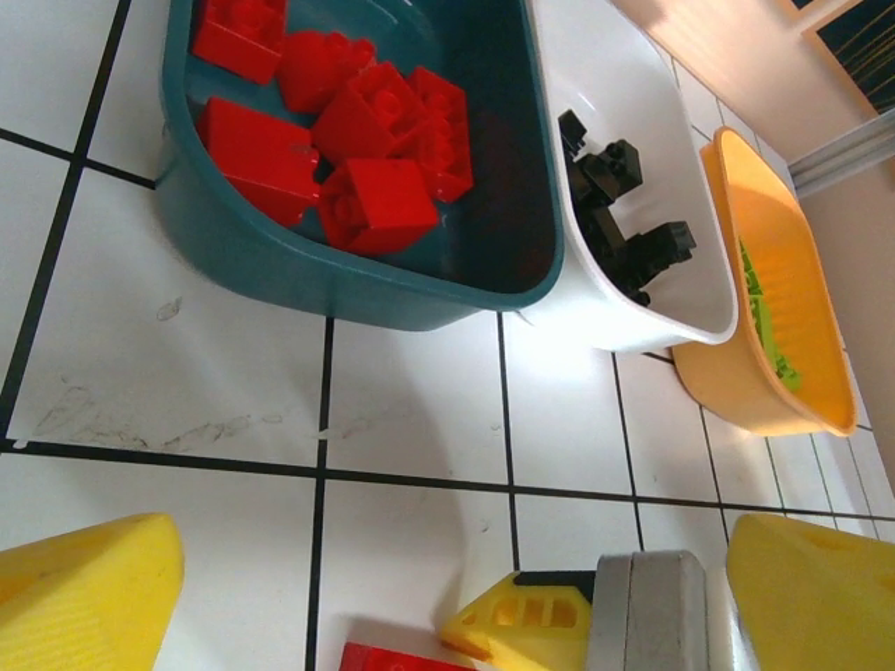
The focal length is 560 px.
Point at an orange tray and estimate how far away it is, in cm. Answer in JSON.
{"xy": [732, 378], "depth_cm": 36.3}
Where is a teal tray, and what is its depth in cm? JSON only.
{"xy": [492, 255], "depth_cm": 26.8}
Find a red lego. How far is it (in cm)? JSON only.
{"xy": [262, 153], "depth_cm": 19.8}
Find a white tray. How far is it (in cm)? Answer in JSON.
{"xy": [607, 73], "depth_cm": 41.0}
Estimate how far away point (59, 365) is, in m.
0.168
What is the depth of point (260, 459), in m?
0.197
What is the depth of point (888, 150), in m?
0.741
